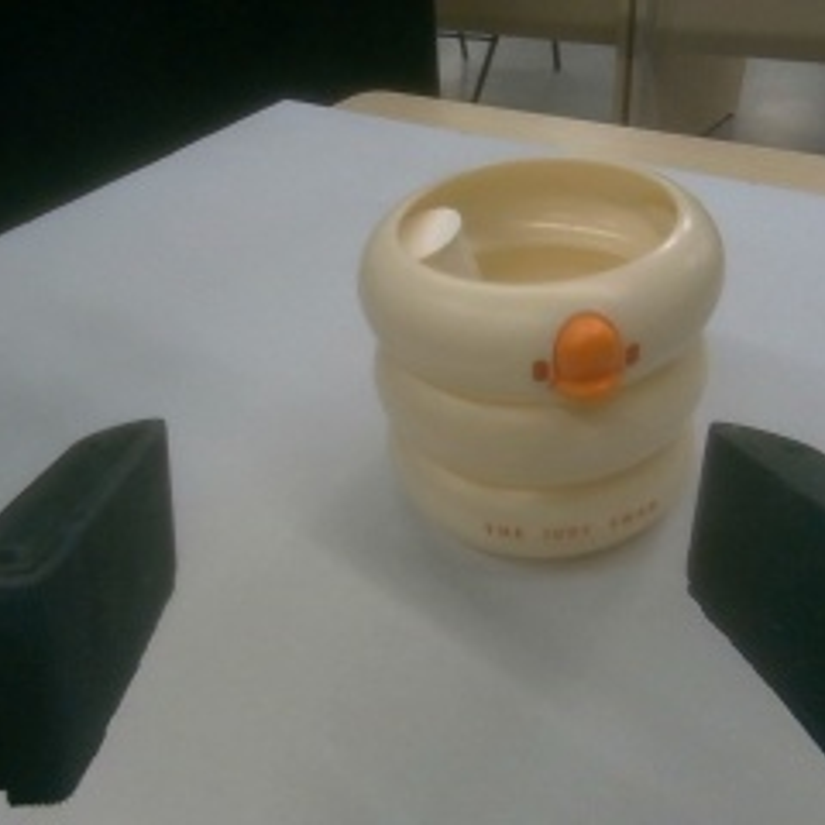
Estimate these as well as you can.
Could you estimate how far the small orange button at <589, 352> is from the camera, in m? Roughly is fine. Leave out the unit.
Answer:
0.18
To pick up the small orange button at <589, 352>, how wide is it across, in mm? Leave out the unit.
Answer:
16
